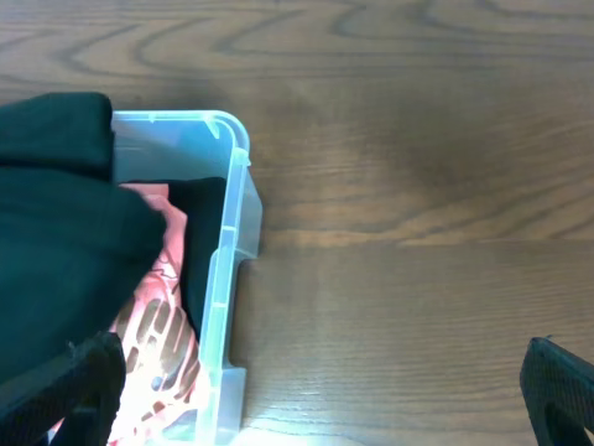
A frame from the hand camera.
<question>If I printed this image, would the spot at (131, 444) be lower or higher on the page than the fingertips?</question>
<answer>The spot at (131, 444) is lower in the image.</answer>
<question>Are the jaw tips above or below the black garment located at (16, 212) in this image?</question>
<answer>The jaw tips appear below the black garment located at (16, 212) in the image.</answer>
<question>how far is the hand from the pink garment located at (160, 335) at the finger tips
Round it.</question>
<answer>The gap is 10 in.</answer>
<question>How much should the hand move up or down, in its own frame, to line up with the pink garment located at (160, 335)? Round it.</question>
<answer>Shift 5 in down.</answer>
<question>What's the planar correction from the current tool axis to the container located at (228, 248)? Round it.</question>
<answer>Move 3 in left and 2 in down.</answer>
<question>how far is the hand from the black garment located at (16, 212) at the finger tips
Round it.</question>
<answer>The gap is 11 in.</answer>
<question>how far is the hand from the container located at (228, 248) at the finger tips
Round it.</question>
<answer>The gap is 7 in.</answer>
